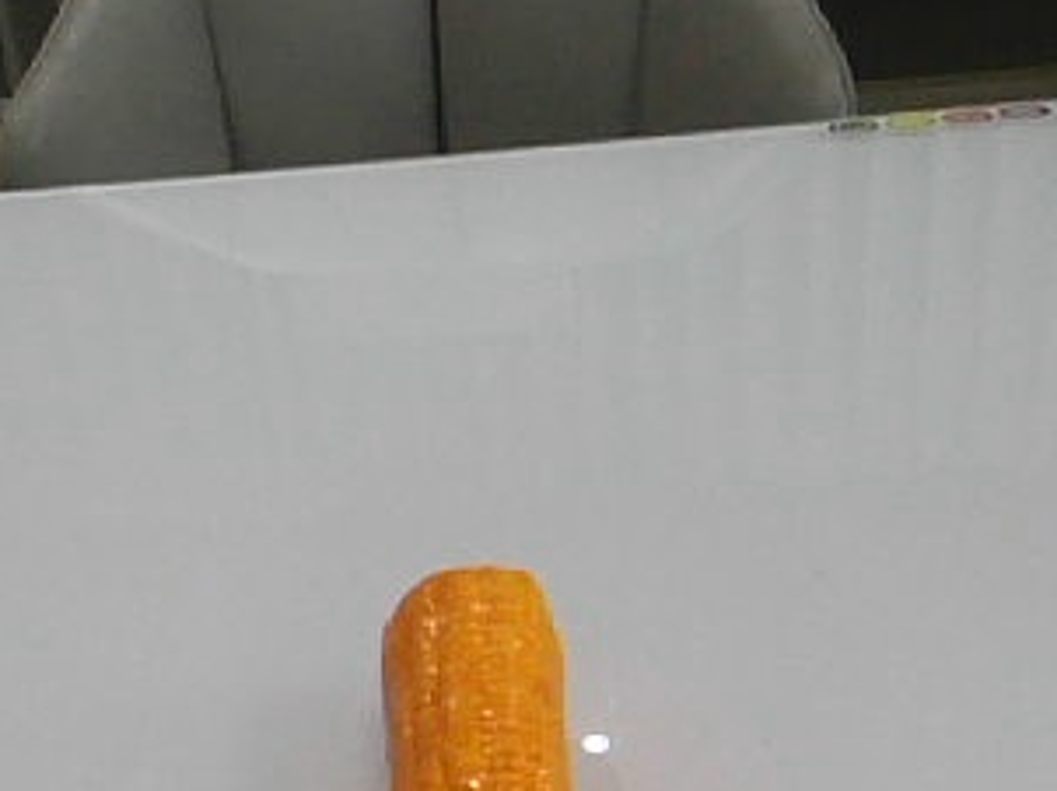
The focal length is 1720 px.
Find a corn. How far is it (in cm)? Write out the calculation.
Location: (477, 659)
Edges: (392, 784), (567, 769)
Size in pixels = sqrt((567 - 392)**2 + (784 - 769)**2) = 176 px
True size ~ 3.7 cm
Depth = focal length * true size / size in pixels = 1720 * 3.7 / 176 = 36.2 cm
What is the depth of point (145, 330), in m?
0.703
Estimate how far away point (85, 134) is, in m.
0.965
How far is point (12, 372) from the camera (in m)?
0.677
